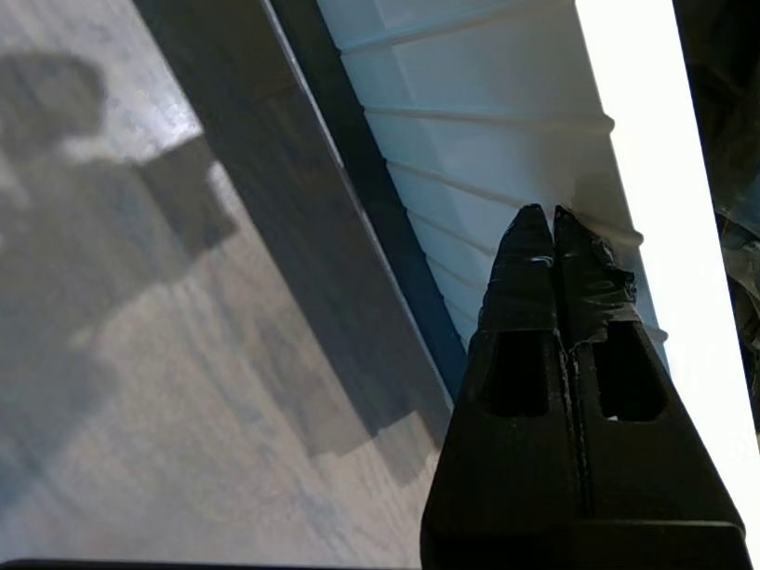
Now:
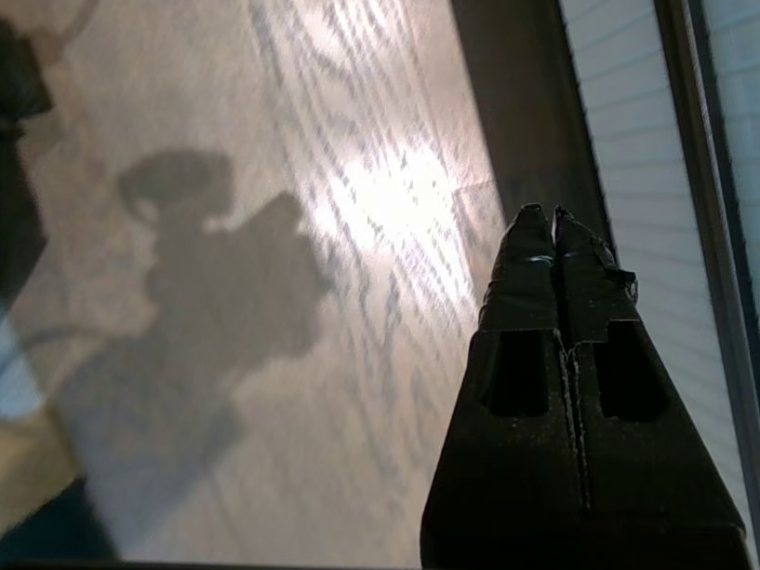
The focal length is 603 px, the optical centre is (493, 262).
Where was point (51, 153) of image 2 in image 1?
out of view
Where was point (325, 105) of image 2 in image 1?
[57, 7]
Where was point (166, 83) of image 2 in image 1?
out of view
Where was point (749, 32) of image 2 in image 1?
out of view
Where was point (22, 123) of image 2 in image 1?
out of view
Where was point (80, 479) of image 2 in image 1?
out of view
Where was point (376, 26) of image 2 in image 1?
out of view
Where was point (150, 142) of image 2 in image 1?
out of view
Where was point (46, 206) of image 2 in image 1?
out of view
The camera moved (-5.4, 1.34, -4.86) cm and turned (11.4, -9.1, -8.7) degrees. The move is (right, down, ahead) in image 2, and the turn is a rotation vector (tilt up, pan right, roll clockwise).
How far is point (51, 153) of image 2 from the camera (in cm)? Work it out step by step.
Match in image 1: out of view, so can't triangulate
Estimated depth ≈ 45.0 cm
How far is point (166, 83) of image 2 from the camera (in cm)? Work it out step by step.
Match in image 1: out of view, so can't triangulate
Estimated depth ≈ 46.8 cm
